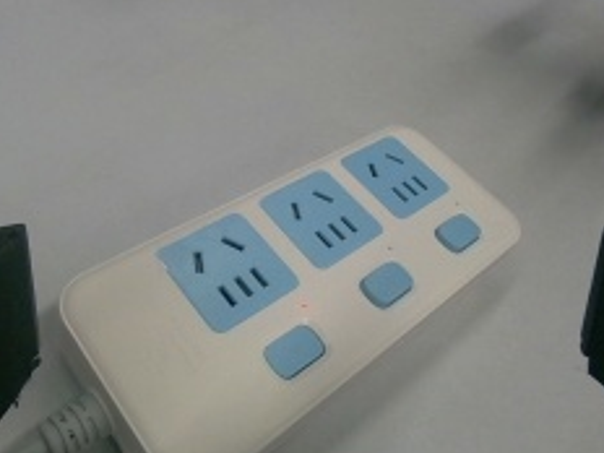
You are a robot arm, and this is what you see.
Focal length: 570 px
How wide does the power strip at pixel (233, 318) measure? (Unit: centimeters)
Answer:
roughly 6.9 centimeters
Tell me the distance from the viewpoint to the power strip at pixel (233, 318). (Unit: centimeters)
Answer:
roughly 16.9 centimeters
